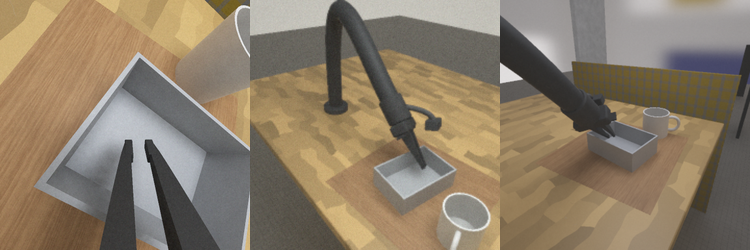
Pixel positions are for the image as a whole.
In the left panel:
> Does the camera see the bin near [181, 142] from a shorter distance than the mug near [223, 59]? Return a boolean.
false
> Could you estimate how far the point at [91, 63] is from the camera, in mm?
134 mm
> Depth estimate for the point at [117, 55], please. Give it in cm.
14.8 cm
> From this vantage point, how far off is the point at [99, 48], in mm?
141 mm
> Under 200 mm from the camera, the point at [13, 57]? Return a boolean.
true
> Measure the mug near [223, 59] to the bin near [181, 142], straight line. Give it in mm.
104 mm
